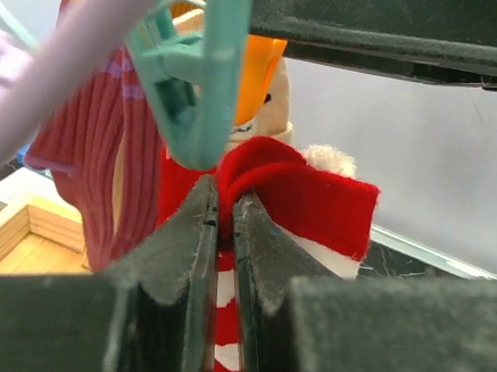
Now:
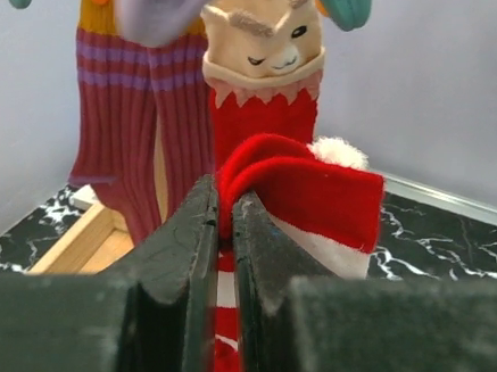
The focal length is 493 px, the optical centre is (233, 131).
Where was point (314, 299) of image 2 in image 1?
on the gripper
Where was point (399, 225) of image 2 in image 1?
hidden
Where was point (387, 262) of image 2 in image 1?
hidden
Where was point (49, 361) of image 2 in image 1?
on the gripper
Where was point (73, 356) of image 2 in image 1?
on the gripper
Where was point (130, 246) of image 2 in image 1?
[46, 252]
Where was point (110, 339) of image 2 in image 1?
on the gripper
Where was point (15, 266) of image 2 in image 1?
out of view
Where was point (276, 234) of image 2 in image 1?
on the gripper
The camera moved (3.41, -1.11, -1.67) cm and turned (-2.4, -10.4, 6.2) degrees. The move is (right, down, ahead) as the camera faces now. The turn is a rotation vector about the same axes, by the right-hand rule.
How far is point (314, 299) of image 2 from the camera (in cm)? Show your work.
Match in image 1: it moves with the camera, so can't triangulate
Estimated depth ≈ 3.2 cm
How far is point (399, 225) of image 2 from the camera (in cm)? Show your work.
Match in image 1: hidden, so can't triangulate
Estimated depth ≈ 61.7 cm
